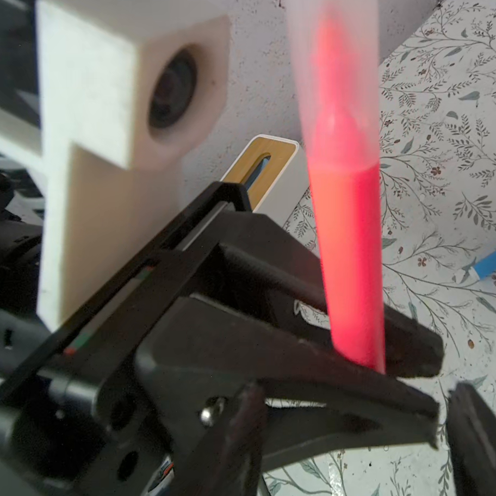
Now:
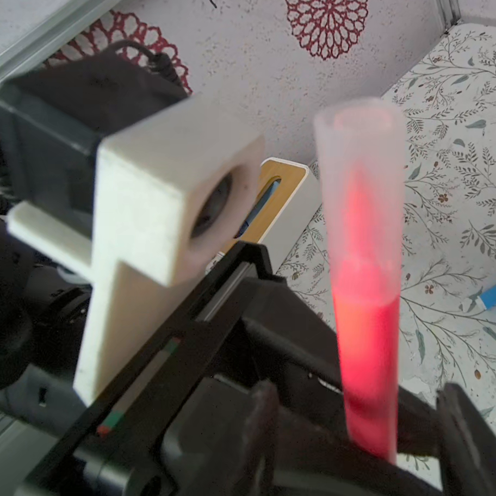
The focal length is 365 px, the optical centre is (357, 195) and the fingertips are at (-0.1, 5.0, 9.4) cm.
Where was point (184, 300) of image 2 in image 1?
[158, 233]
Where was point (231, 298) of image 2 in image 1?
[208, 229]
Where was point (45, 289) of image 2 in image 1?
[6, 235]
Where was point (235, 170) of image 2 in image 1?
[197, 50]
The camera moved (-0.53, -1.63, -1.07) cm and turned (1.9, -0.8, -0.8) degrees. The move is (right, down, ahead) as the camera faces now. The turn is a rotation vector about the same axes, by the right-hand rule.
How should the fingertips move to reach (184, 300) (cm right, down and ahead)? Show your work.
Same point in image 1: (158, 233)
Lens distortion: small, but non-square pixels can throw off triangulation
Estimated depth: about 13.4 cm
Right of the camera: about -6.4 cm
Down from the camera: about 3.6 cm
Offset = (right, down, depth) - fingertips = (-6.4, 3.6, 13.4) - (-0.1, 5.0, 9.4) = (-6.3, -1.4, 4.0) cm
If I closed now, would that point be between the fingertips? no
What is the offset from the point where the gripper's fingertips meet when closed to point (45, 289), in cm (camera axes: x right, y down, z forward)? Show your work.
Same point in image 1: (6, 235)
Lens distortion: small, but non-square pixels can throw off triangulation
Estimated depth: about 14.7 cm
Right of the camera: about -12.6 cm
Down from the camera: about 3.5 cm
Offset = (right, down, depth) - fingertips = (-12.6, 3.5, 14.7) - (-0.1, 5.0, 9.4) = (-12.5, -1.5, 5.3) cm
If I closed now, would that point be between the fingertips? no
